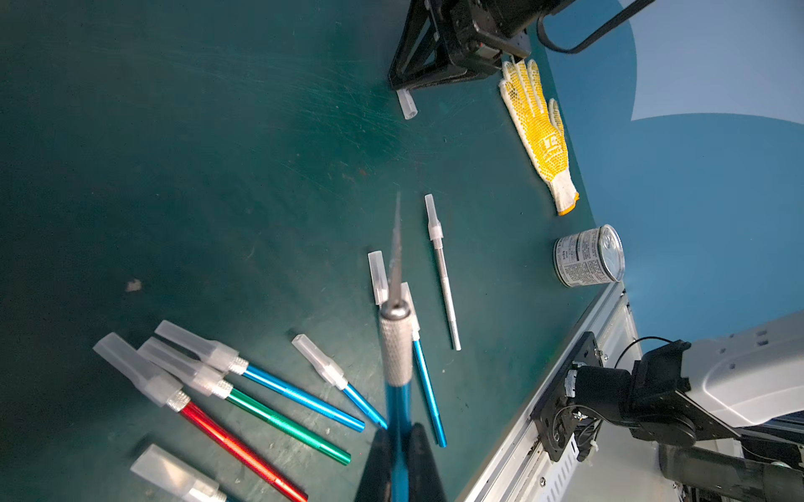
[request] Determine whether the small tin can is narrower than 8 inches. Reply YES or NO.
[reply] YES
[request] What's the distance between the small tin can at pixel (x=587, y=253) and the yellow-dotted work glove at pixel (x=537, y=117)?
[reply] roughly 7.6 inches
